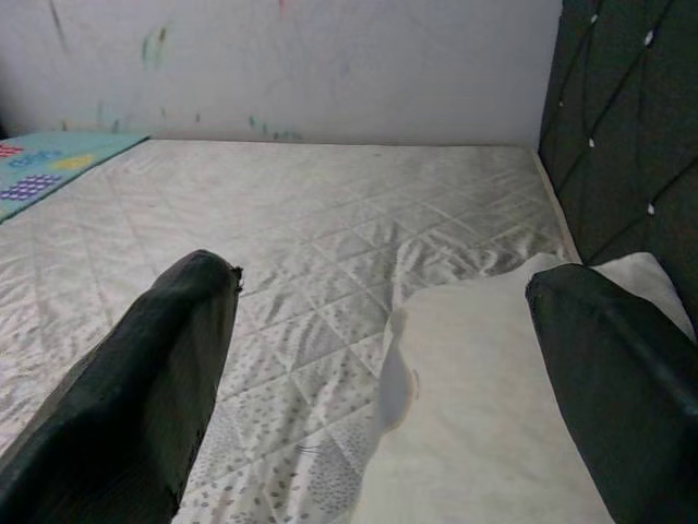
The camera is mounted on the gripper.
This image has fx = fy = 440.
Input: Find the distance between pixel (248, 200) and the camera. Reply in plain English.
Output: It's roughly 106.6 centimetres from the lens.
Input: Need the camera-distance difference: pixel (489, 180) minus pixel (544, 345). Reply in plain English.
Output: Depth difference is 95.6 centimetres.
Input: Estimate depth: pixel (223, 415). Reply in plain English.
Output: About 56.3 centimetres.
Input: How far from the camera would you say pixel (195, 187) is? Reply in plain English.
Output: Estimated at 114.6 centimetres.
